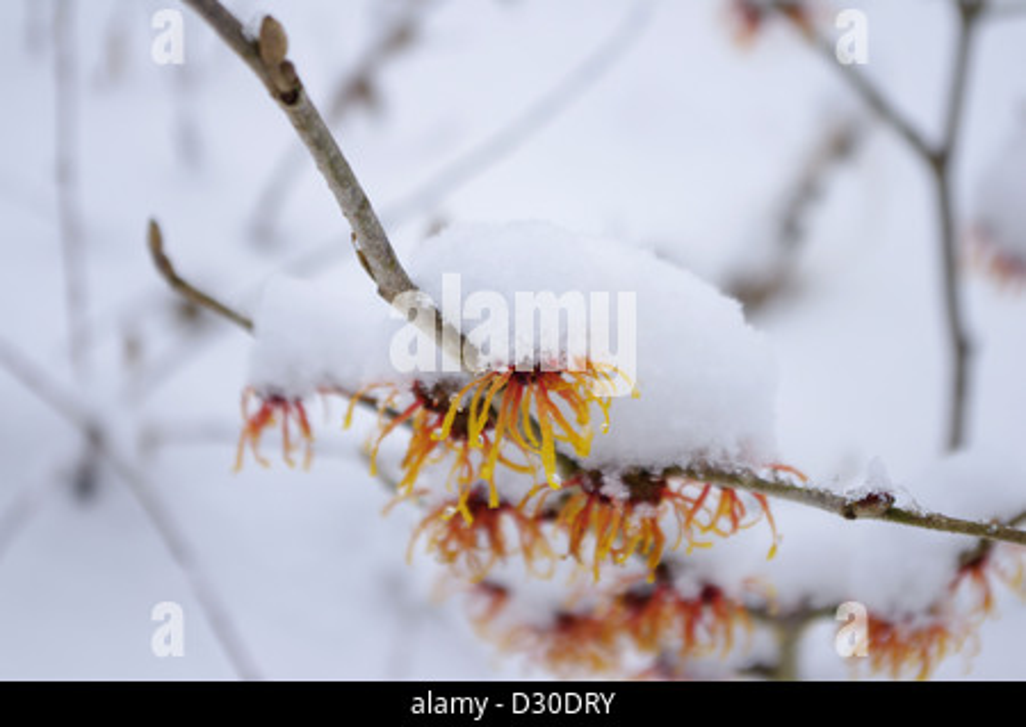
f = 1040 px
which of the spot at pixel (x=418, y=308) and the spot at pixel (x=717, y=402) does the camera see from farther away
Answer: the spot at pixel (x=717, y=402)
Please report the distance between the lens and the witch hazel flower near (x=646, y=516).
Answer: approximately 6.2 in
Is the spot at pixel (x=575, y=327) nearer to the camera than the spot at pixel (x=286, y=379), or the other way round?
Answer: the spot at pixel (x=575, y=327)
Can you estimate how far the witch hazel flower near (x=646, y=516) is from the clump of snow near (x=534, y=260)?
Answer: approximately 1.7 in
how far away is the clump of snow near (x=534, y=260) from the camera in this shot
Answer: approximately 5.8 in
